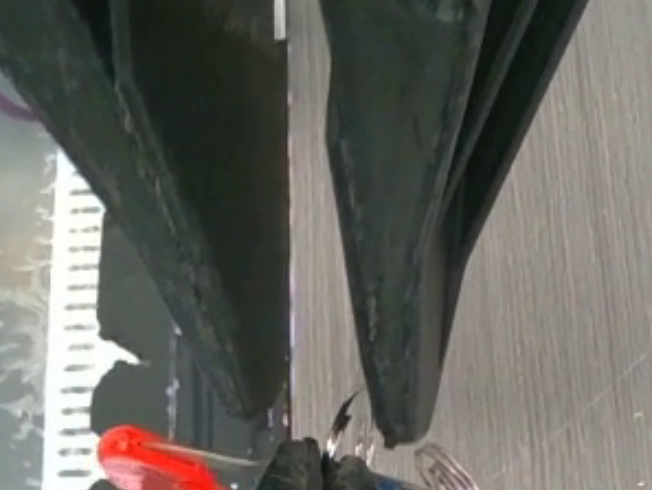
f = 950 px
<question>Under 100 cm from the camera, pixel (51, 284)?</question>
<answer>yep</answer>
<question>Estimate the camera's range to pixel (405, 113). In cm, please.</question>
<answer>10.5 cm, roughly.</answer>
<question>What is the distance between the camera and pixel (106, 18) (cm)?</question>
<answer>About 10.9 cm from the camera.</answer>
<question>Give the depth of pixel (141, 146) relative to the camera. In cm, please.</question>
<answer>The camera is 11.7 cm from pixel (141, 146).</answer>
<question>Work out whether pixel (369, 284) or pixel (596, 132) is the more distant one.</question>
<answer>That's pixel (596, 132).</answer>
